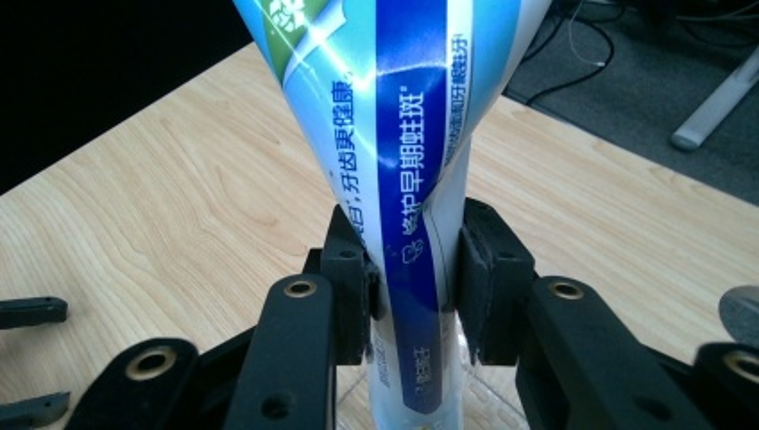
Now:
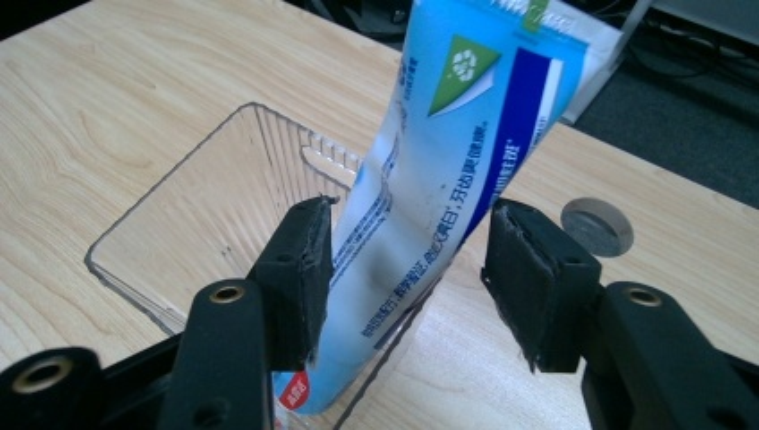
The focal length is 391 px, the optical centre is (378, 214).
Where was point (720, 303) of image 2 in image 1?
out of view
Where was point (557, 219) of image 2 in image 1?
[713, 311]
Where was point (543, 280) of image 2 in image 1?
on the gripper
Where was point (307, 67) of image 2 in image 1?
hidden
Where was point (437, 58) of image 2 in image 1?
moved
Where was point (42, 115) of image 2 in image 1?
[187, 170]
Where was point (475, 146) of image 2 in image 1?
moved
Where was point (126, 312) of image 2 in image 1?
hidden
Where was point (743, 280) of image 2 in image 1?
out of view
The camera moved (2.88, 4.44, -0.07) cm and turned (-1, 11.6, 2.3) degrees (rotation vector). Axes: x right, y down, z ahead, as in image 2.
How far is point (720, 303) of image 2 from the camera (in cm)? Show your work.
In image 1: out of view, so can't triangulate
Estimated depth ≈ 24.3 cm
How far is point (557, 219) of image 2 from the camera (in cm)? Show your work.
In image 1: (713, 311)
Lens distortion: small
With the camera's turn undone = (713, 311) rotated by (1, -11.6, -2.3) degrees = (597, 281)
Shift in y = 281 - 219 = 62 px
Pixels from centre = 281 - 214 = 67 px
Depth = (focal length * move down - pixels from centre * move ahead) / shift = (391 * 4.44 - 67 * (-0.07)) / 62 = (1736.04 - (-4.69)) / 62 = 1740.73 / 62 = 28.1 cm
